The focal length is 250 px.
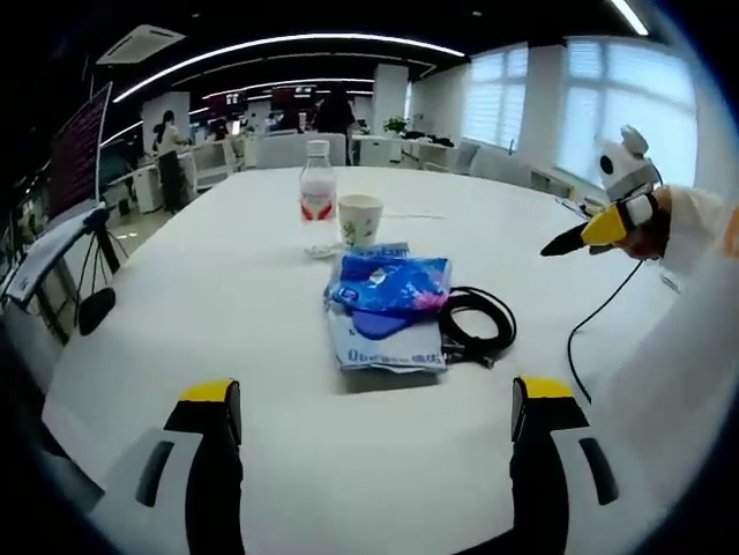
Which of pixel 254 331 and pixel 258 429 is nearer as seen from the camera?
pixel 258 429

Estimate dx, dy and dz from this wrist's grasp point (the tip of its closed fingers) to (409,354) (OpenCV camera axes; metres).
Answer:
(0.035, 0.028, 0.106)

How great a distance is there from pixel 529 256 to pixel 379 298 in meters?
0.37

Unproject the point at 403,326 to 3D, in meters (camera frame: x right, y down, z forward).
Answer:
(0.029, 0.056, 0.261)

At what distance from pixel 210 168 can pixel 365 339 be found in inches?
106.52

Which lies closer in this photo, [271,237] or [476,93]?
[271,237]

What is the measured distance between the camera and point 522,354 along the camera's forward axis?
24.1 centimetres

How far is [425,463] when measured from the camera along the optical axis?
0.15 m

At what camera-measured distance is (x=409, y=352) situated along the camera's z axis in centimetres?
23.3

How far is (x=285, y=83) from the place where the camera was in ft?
12.88

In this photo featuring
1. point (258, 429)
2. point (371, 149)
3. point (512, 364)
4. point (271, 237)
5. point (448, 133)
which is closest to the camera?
point (258, 429)

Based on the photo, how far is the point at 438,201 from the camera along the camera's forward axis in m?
0.68

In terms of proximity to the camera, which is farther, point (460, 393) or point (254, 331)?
point (254, 331)

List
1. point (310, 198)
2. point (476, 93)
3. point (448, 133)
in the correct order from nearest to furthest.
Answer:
point (310, 198)
point (476, 93)
point (448, 133)

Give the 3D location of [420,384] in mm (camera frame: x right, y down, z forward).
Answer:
(42, 103, 211)

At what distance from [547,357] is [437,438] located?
0.18m

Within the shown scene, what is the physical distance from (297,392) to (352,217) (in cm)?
25.4

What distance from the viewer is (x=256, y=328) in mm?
249

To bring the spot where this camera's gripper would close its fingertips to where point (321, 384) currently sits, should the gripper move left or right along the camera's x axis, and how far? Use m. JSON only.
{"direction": "left", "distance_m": 0.048}

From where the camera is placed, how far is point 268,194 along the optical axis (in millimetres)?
639

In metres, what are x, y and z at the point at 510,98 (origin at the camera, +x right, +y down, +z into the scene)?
(1.927, -2.520, 2.421)

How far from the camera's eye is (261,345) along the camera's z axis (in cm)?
23.2

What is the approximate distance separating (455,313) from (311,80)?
6.07 metres

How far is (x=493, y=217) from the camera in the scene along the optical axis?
616 millimetres

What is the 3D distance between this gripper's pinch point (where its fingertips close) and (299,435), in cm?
10.6

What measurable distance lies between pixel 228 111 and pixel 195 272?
143.89 inches

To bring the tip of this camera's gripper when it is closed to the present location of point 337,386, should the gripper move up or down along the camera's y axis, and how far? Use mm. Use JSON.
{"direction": "down", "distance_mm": 51}
